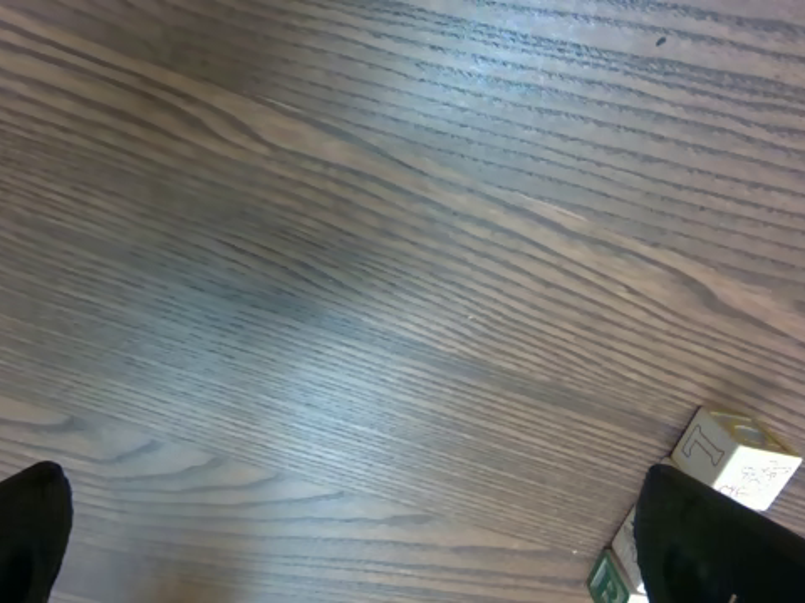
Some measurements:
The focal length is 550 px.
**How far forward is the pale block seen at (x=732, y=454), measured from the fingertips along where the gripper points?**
0.107 m

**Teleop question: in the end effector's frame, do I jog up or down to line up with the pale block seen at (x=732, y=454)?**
Down

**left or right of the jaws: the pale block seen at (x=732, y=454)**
Right

